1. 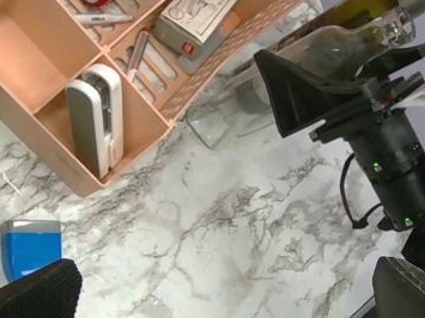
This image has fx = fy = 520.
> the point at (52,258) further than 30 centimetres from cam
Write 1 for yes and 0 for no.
1
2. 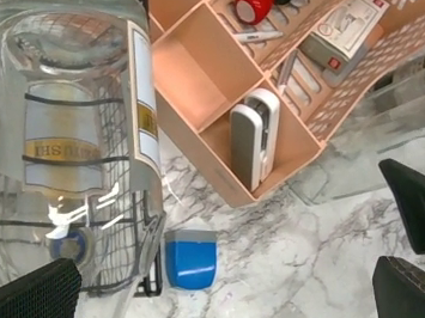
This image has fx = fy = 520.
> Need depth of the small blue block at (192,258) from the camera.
approximately 44.9 centimetres
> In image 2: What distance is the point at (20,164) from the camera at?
approximately 25.7 centimetres
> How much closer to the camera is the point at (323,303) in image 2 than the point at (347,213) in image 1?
17.7 centimetres
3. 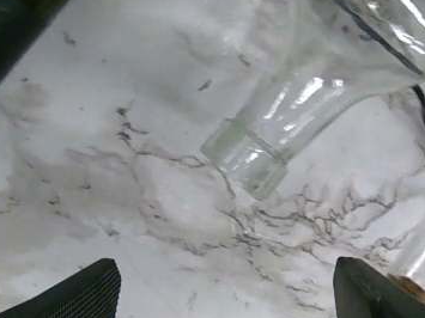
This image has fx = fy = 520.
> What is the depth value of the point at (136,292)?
approximately 23.9 centimetres
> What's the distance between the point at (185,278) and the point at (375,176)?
approximately 10.7 centimetres
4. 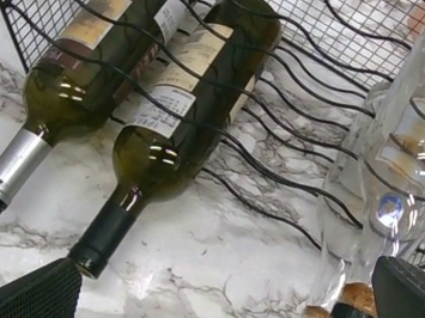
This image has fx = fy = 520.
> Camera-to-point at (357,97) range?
approximately 55.7 centimetres
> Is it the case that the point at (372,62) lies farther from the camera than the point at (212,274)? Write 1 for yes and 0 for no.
1
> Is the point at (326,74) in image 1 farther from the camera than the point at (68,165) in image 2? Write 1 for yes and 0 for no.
1
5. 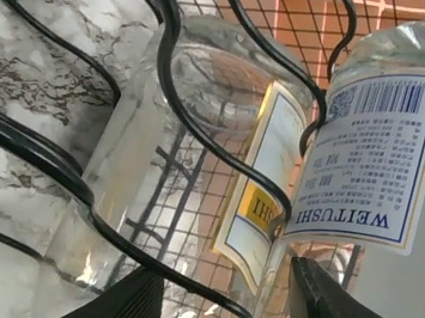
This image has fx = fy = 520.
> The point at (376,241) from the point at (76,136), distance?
approximately 15.5 centimetres
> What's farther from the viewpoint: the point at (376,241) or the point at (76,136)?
the point at (76,136)
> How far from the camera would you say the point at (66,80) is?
approximately 24.0 centimetres
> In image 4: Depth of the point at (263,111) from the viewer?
approximately 53.4 centimetres
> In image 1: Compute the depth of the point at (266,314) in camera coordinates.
approximately 57.4 centimetres
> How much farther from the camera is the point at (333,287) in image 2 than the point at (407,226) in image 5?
39.3 centimetres
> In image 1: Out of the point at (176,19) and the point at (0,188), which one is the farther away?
the point at (176,19)
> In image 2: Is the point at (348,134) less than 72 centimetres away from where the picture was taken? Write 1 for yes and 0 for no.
1
